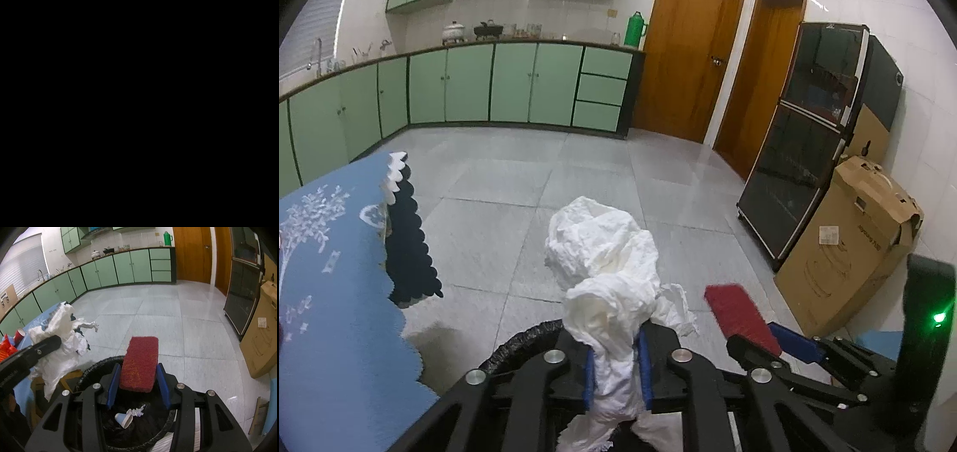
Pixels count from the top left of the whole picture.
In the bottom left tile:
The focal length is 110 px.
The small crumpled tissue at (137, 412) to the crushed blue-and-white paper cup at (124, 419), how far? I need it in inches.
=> ~2.9 in
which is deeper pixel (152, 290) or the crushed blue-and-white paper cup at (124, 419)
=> Pixel (152, 290), it's more distant.
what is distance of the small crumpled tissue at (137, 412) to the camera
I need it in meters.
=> That's 0.406 m.
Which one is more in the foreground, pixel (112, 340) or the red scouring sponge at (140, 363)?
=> The red scouring sponge at (140, 363), I think.
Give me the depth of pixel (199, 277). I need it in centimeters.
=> Somewhere near 184.7 cm.
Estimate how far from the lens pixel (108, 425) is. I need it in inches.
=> Depth: 12.6 in.
